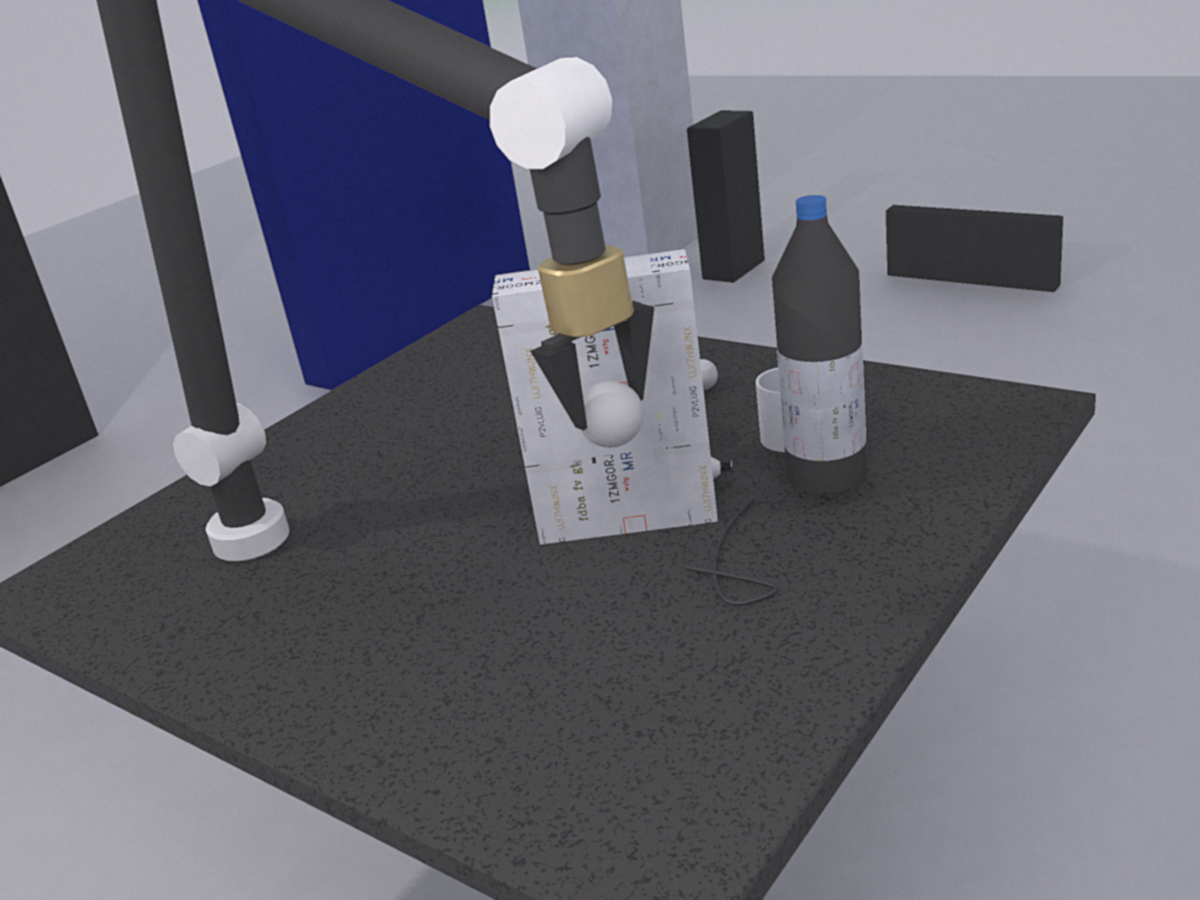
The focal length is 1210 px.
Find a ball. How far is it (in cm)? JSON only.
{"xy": [612, 414], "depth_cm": 99.7}
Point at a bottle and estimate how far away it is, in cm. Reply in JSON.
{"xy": [820, 355], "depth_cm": 122.1}
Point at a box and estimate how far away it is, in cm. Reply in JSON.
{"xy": [666, 440], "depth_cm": 123.0}
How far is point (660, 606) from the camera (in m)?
1.16
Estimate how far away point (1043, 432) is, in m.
1.35
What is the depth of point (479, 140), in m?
3.61
